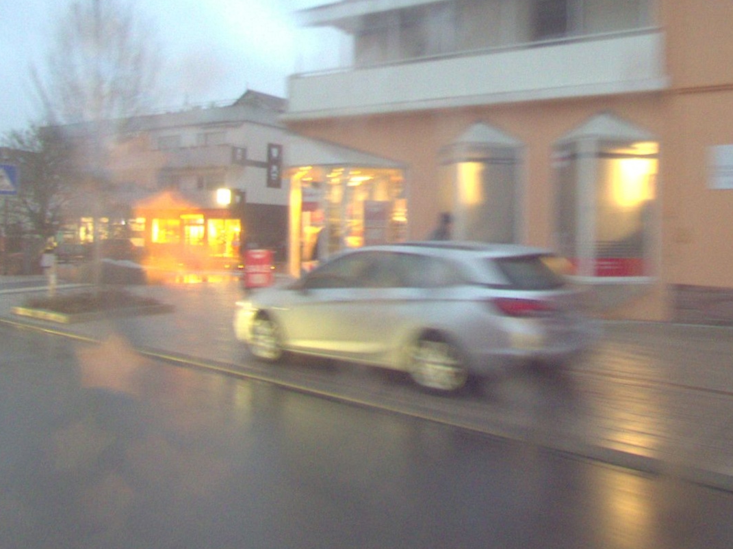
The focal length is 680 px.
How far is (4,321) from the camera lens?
1334 cm

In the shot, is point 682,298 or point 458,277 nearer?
point 458,277

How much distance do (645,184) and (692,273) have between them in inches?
64.2

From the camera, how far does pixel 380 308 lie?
7027 mm

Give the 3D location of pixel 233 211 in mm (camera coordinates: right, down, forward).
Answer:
(-8756, -4110, 46034)

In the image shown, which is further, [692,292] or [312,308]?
[692,292]

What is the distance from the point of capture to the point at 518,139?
40.6 ft

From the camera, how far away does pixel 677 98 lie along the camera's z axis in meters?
10.8

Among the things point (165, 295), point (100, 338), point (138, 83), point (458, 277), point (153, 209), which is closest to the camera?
point (458, 277)

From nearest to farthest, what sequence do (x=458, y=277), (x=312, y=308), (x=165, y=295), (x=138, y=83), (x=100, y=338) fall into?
(x=458, y=277) < (x=312, y=308) < (x=100, y=338) < (x=138, y=83) < (x=165, y=295)

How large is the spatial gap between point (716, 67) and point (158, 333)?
9784mm

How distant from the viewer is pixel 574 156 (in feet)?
38.6

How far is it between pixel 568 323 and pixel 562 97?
677 cm

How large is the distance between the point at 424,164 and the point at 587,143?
374 centimetres

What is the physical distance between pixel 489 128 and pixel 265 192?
35755 mm

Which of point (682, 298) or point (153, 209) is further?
point (153, 209)

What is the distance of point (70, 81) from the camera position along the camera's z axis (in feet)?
45.2

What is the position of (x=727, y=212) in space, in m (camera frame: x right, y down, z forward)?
(5.80, -0.96, 10.53)

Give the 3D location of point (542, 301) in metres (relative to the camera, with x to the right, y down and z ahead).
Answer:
(1.63, 0.25, 6.24)

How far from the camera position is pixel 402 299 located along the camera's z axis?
272 inches

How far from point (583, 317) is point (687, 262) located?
5.35 m

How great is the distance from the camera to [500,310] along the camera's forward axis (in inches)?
243

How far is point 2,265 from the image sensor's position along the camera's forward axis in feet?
87.4
